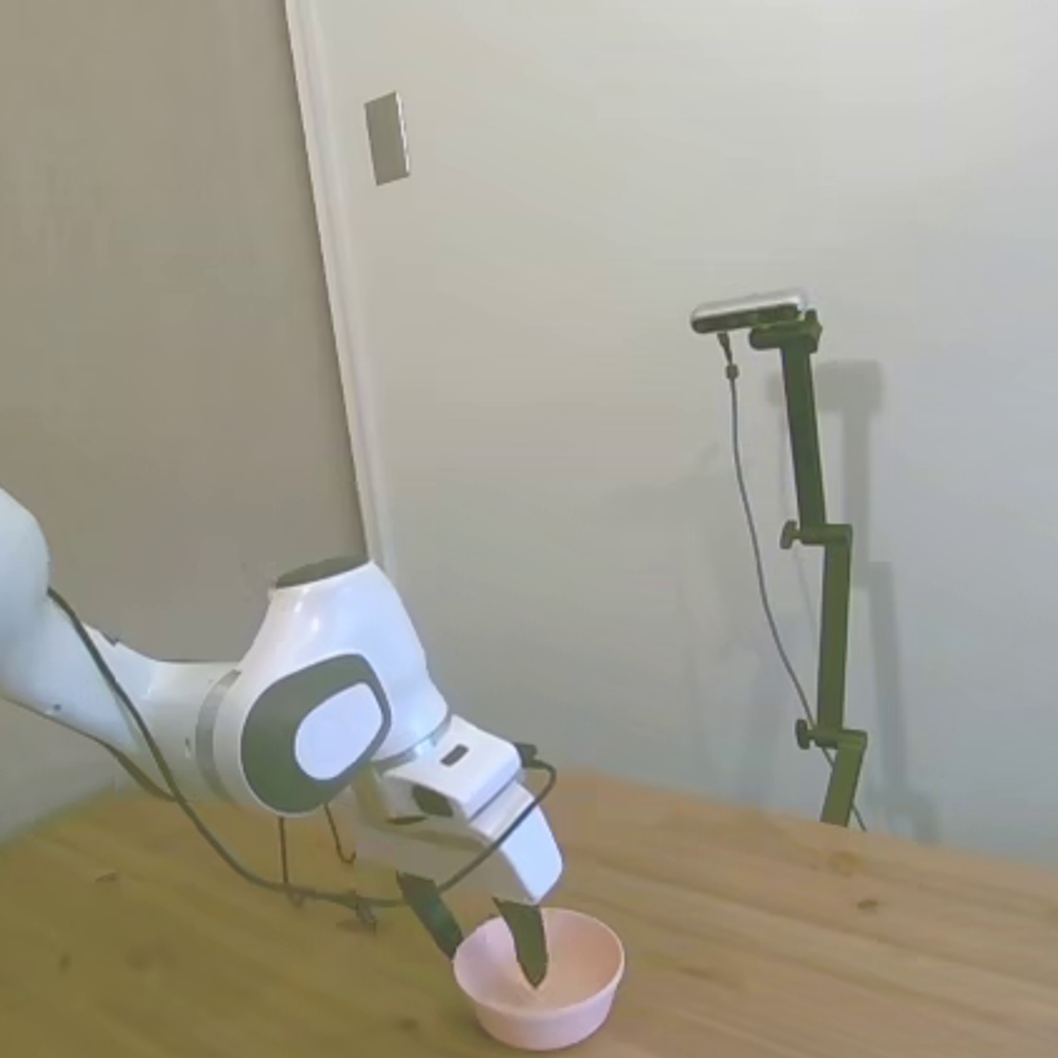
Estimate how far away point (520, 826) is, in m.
0.642
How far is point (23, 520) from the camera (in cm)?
47.8
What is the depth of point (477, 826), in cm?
63.5
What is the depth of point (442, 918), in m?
0.776
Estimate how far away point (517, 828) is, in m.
0.640
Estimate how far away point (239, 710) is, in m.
0.576
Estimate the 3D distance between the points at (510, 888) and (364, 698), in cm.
17.1
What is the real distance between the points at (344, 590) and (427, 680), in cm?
9.2
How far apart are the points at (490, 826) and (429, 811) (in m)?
0.043
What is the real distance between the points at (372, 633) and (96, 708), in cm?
17.9
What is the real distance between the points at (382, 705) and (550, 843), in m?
0.151
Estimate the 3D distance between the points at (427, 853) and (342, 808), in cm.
8.9
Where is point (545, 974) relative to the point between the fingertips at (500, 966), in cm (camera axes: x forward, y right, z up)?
-3.6, 3.1, 0.8
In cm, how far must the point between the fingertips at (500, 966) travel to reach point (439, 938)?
5.2
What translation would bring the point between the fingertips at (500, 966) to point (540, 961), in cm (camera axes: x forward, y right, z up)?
-4.3, 2.6, 2.0
